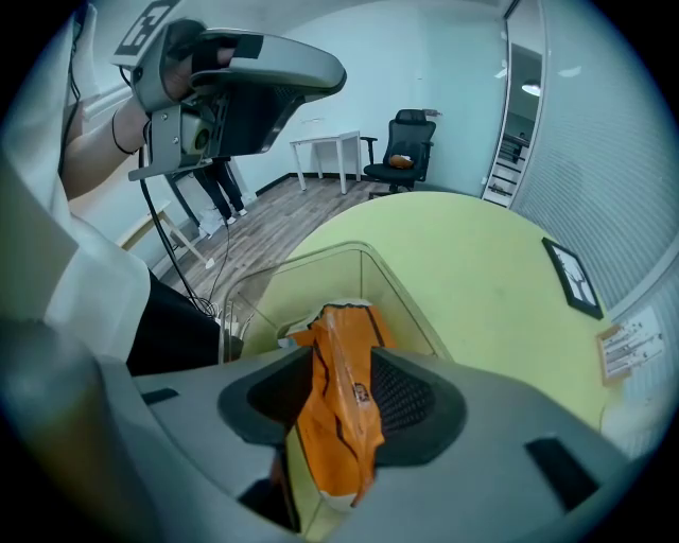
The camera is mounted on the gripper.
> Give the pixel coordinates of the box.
(317, 269)
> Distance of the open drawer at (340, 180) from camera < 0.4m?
I don't see the open drawer anywhere in the frame.
